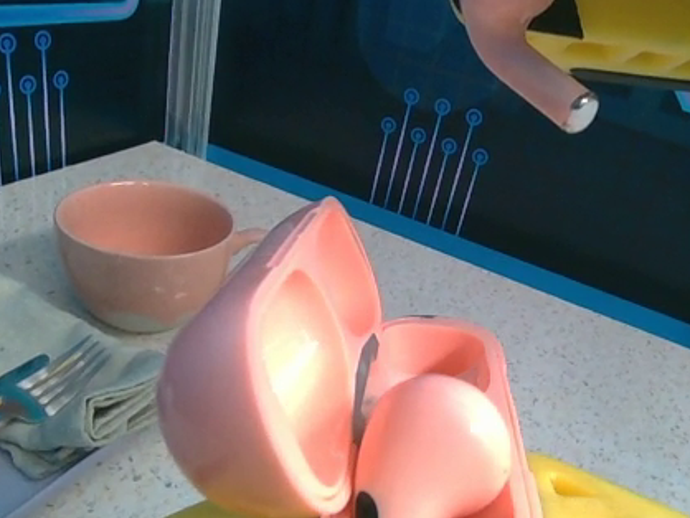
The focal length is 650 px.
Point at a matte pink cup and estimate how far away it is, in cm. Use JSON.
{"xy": [122, 264], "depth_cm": 39.6}
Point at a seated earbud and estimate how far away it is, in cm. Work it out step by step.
Location: (434, 462)
Endpoints: (355, 466), (510, 466)
Size in the image = 510 - 355 = 155 px
Physical size: about 1.5 cm
Depth = focal length * physical size / size in the image = 650 * 1.5 / 155 = 6.3 cm
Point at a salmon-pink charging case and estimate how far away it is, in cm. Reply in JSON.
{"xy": [309, 367], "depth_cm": 6.8}
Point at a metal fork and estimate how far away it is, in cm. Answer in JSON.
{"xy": [30, 393], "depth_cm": 34.9}
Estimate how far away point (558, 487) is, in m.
0.08
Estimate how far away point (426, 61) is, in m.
0.68
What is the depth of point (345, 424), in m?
0.07
